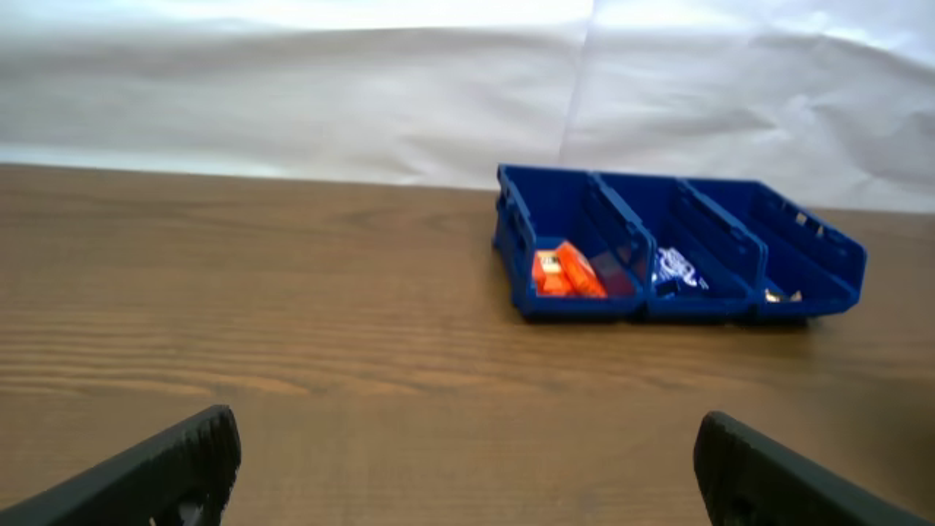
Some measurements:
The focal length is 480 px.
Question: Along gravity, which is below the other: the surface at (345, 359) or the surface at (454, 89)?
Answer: the surface at (345, 359)

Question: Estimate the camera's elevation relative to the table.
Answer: 24.9 cm

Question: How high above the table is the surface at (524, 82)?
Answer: 14.0 cm

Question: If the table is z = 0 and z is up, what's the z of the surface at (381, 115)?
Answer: 8.9 cm

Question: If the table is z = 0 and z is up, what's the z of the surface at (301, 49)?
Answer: 15.3 cm

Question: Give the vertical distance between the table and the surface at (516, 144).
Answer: 6.6 cm

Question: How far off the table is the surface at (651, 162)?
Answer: 5.4 cm

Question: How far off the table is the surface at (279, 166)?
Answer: 1.7 cm

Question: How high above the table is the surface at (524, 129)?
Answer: 8.5 cm

